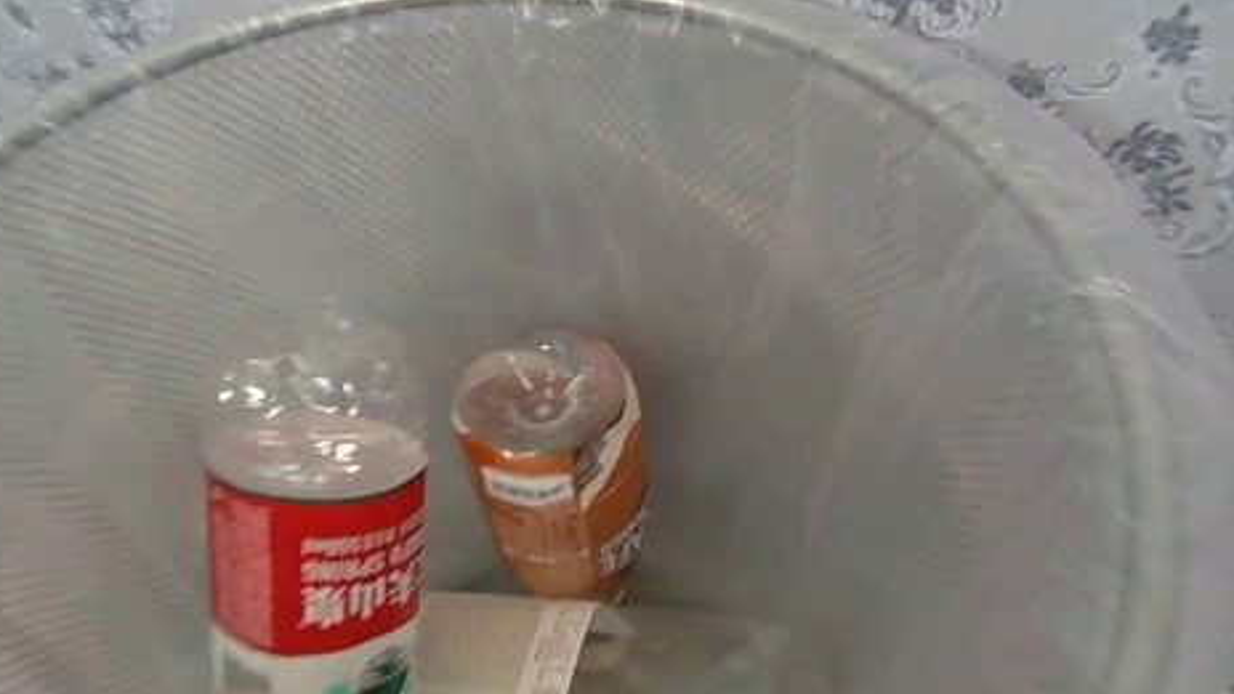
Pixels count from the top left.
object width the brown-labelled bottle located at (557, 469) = 6 centimeters.
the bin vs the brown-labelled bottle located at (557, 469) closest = The bin.
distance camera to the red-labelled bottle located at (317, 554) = 29 centimeters.
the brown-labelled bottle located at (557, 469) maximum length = 9 centimeters.
